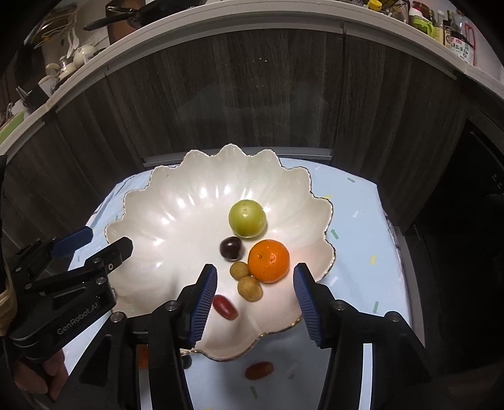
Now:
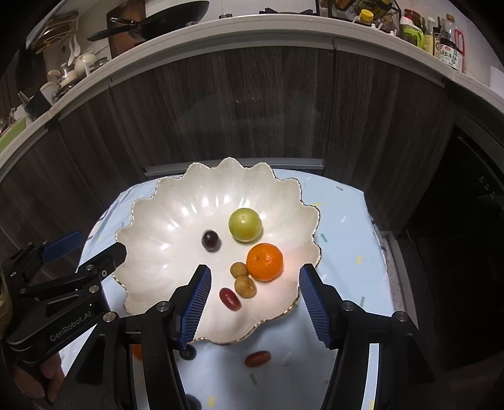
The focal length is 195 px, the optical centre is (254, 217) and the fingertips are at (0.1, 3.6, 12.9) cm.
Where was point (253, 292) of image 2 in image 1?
[260, 294]
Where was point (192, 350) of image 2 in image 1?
[188, 360]
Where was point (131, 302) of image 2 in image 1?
[122, 305]
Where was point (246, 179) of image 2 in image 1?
[249, 168]
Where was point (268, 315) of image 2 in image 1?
[273, 326]
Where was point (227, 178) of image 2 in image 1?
[228, 166]
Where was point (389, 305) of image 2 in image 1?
[403, 309]
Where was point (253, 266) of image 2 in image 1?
[255, 265]
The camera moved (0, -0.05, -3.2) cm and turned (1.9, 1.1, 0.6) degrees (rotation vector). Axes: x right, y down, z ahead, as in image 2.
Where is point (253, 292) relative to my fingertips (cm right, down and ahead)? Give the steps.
In image 1: (260, 294)
Lens distortion: small
Corrected for the turn = (260, 294) rotated by (-1.9, -1.1, -0.6) degrees = (257, 301)
Disparity in y = 301 - 292 = 9 px, too small to triangulate
Depth by eye ≈ 22.3 cm
Right of the camera ≈ -0.2 cm
Down from the camera ≈ 9.1 cm
From the fingertips = (right, down, depth) - fingertips = (-0.2, 9.1, 22.3) - (0.1, 3.6, 12.9) = (-0.3, 5.5, 9.4) cm
If I closed now, would that point be between the fingertips? no
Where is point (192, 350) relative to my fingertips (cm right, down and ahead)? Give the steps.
In image 1: (188, 360)
Lens distortion: too large to triangulate
Depth by eye ≈ 18.8 cm
Right of the camera ≈ -7.6 cm
Down from the camera ≈ 16.2 cm
From the fingertips = (right, down, depth) - fingertips = (-7.6, 16.2, 18.8) - (0.1, 3.6, 12.9) = (-7.7, 12.6, 5.9) cm
If I closed now, would that point be between the fingertips? no
